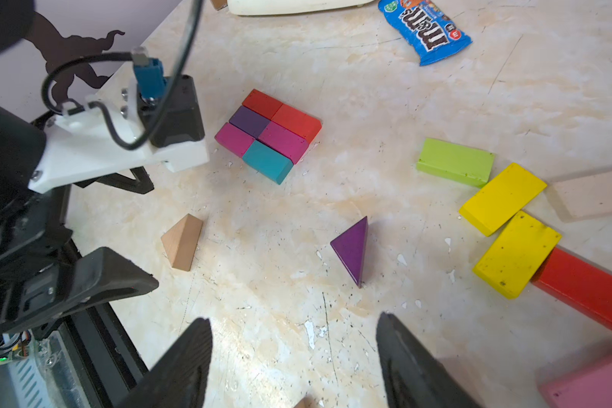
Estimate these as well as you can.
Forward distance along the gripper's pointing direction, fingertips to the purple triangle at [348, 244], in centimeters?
roughly 12.2 cm
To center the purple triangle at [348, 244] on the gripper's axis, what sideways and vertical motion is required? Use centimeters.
4.9 cm to the right / 6.0 cm down
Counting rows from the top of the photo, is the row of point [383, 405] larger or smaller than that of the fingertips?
larger
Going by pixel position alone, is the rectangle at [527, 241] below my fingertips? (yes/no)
no
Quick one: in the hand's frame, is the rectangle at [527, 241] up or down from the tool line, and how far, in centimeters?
4.1 cm down
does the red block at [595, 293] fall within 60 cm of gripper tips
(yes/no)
yes
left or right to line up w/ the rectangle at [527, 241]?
right
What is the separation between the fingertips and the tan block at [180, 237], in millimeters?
roughly 232 mm
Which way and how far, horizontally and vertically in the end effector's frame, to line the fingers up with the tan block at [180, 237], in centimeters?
12.8 cm to the left / 9.2 cm down
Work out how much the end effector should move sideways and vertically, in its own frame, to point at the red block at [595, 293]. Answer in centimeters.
21.3 cm to the right / 5.8 cm down
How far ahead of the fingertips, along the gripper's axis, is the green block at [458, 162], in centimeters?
roughly 16.6 cm
